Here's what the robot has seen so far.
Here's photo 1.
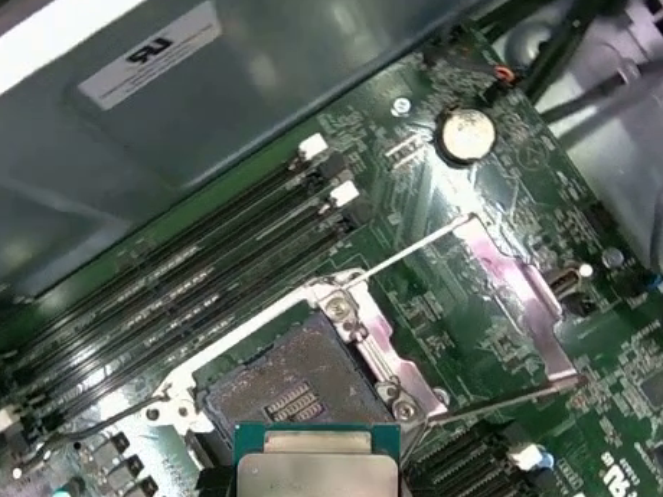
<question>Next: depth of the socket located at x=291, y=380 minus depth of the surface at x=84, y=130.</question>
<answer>95 mm</answer>
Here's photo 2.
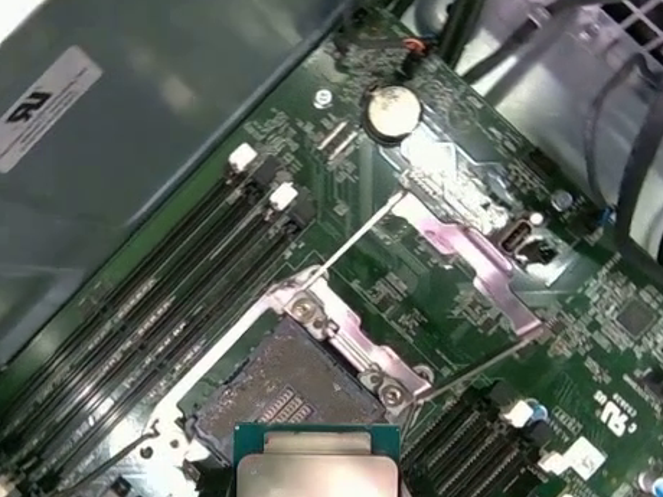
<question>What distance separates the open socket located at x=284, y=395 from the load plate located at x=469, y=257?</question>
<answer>88 mm</answer>
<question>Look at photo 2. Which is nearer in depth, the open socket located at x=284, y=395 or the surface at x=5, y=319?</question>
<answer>the surface at x=5, y=319</answer>
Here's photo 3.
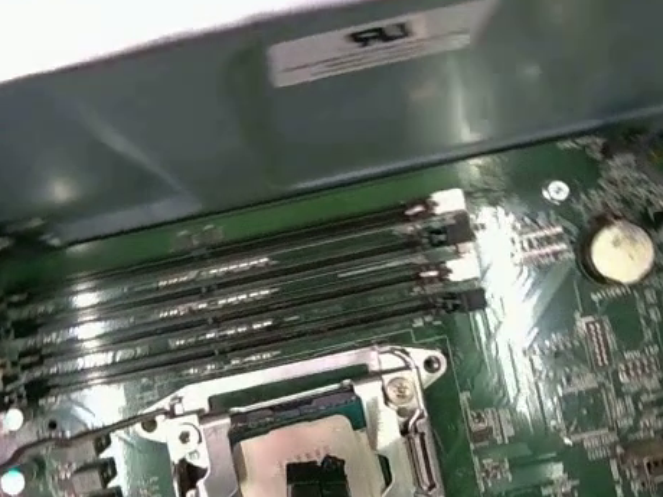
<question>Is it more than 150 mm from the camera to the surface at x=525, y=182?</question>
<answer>yes</answer>
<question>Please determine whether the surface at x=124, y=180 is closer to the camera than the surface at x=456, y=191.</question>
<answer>yes</answer>
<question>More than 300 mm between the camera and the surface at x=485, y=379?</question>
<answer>no</answer>
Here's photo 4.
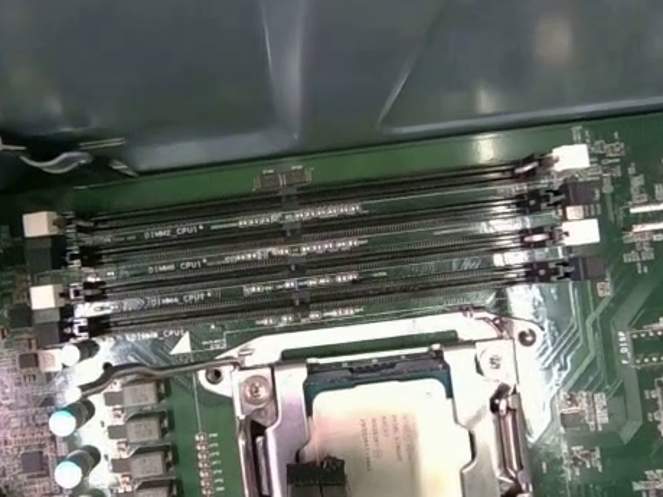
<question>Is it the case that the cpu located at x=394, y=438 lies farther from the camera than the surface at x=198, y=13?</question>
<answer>yes</answer>
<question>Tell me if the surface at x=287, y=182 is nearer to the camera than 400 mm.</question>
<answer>yes</answer>
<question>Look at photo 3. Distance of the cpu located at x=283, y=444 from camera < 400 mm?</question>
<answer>yes</answer>
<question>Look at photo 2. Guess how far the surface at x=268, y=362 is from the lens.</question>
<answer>215 mm</answer>
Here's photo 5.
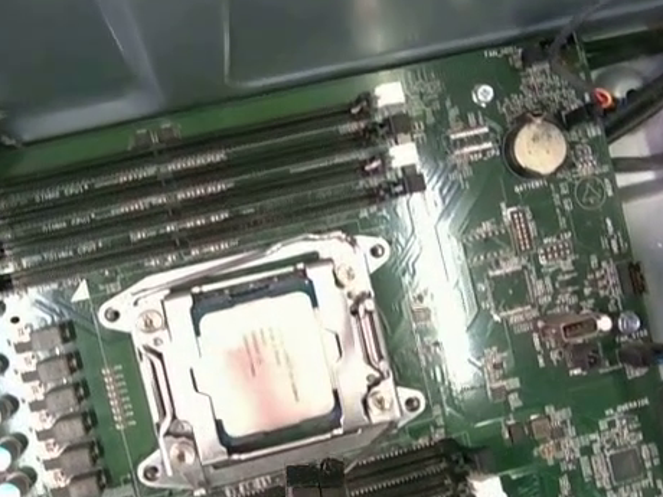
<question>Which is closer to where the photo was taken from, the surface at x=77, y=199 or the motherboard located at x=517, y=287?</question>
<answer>the surface at x=77, y=199</answer>
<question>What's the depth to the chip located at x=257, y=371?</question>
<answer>189 mm</answer>
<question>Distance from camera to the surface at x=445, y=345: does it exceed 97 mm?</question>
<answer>yes</answer>
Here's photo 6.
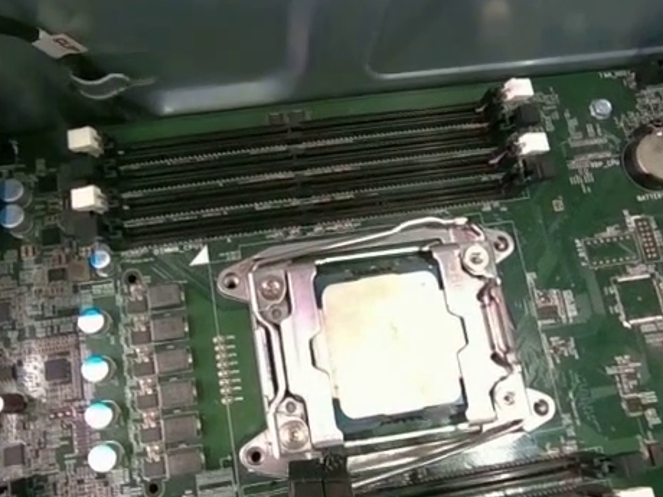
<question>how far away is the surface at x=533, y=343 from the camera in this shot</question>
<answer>197 mm</answer>
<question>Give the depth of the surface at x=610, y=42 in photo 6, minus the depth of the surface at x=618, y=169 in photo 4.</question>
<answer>36 mm</answer>
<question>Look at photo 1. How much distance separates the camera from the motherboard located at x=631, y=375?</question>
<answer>229 mm</answer>
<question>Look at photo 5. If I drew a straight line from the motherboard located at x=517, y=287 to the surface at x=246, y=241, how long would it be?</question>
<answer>101 mm</answer>
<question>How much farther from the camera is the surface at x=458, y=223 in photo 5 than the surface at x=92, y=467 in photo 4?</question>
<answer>47 mm</answer>
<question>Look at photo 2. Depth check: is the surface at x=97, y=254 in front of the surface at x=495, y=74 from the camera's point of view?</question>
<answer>yes</answer>
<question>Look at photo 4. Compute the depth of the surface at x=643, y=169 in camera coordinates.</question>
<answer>181 mm</answer>
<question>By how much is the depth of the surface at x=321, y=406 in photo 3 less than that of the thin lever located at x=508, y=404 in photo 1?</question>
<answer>42 mm</answer>
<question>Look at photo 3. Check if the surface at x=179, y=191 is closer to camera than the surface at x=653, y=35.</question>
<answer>no</answer>
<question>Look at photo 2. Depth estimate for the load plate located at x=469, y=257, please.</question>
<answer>225 mm</answer>
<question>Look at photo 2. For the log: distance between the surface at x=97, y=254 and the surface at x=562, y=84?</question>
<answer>200 mm</answer>
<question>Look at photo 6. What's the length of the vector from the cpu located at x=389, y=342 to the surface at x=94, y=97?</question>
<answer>124 mm</answer>
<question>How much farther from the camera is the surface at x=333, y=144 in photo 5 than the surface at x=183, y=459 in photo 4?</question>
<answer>34 mm</answer>
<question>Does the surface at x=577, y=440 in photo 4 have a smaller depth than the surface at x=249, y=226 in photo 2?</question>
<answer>yes</answer>
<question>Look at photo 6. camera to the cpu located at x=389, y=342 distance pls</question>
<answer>182 mm</answer>
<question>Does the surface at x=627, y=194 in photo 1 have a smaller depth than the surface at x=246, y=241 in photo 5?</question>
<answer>no</answer>
